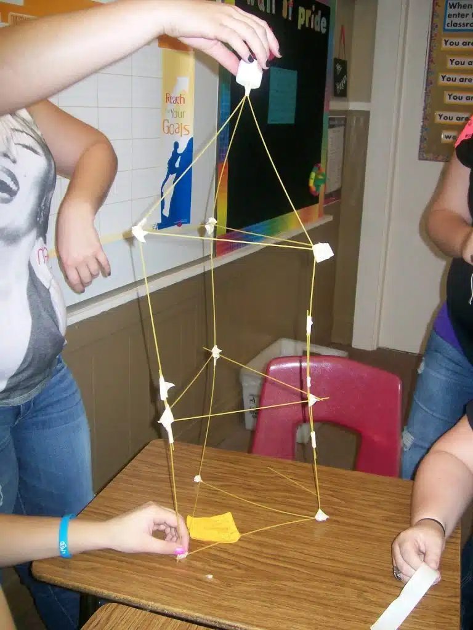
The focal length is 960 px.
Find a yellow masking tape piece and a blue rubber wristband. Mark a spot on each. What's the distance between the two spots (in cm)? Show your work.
Yellow masking tape piece: pixel (214, 528), depth ≈ 144.9 cm
Blue rubber wristband: pixel (64, 536), depth ≈ 136.4 cm
Difference in the image plane ≈ 21.1 cm
Depth difference = 144.9 − 136.4 = 8.5 cm
Distance = √(difference in the image plane² + depth difference²) = √(21.1² + 8.5²) = 22.7 cm
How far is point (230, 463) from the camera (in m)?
1.61
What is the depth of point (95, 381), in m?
1.96
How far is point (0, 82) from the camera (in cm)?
121.4
